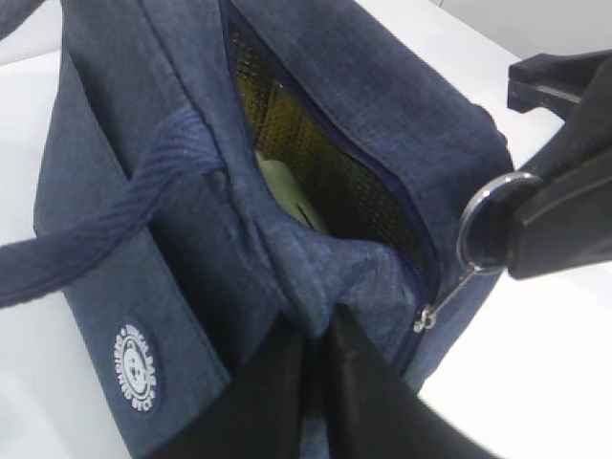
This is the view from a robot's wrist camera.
Question: How far does point (519, 206) lie from the point of view of this shot?
Answer: 125 millimeters

Question: How far does point (204, 440) lie from the point of view of this shot?
Answer: 65 millimeters

Question: How far does point (28, 226) lie from the point of view of this shot?
Answer: 293 millimeters

Question: How far does point (579, 163) lie from the point of view of this shot?
Answer: 126 millimeters

